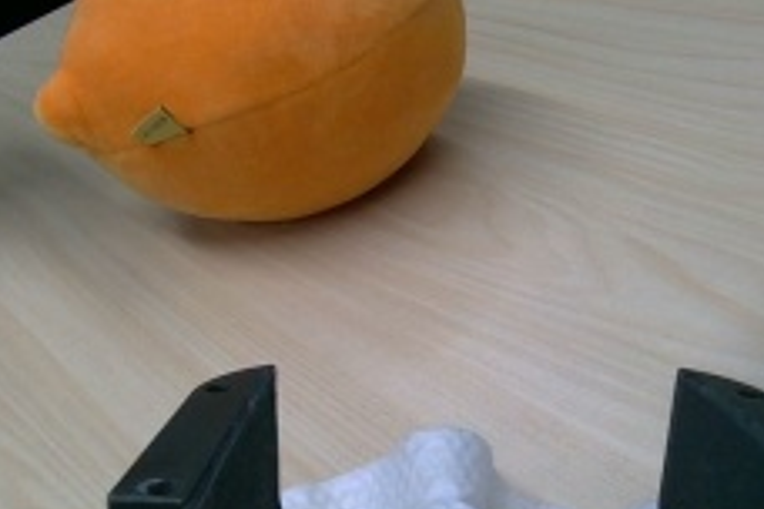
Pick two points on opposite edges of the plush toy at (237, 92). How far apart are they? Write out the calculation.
Real size: about 13.9 cm
Edge pixels: (41, 92), (454, 92)
Size in pixels = 454 - 41 = 413 px
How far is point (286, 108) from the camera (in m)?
0.223
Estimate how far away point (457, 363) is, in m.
0.212
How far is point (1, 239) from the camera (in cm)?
32.7
